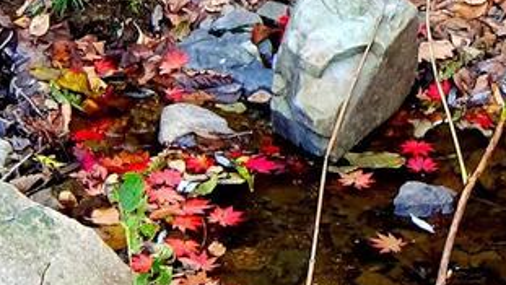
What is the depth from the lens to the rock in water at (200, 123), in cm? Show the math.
Edge pixels: (158, 140), (231, 128)
True size across the view ≈ 38.7 cm
Apparent size = √((231 - 158)² + (140 - 128)²) = 74 px
Focal length ≈ 990 px
Depth = focal length · true size / apparent size = 990 · 38.7 / 74 = 517.7 cm
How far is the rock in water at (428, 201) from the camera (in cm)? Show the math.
Edge pixels: (393, 198), (455, 201)
True size across the view ≈ 29.0 cm
Apparent size = √((455 - 393)² + (201 - 198)²) = 62 px
Depth = focal length · true size / apparent size = 990 · 29.0 / 62 = 463.1 cm
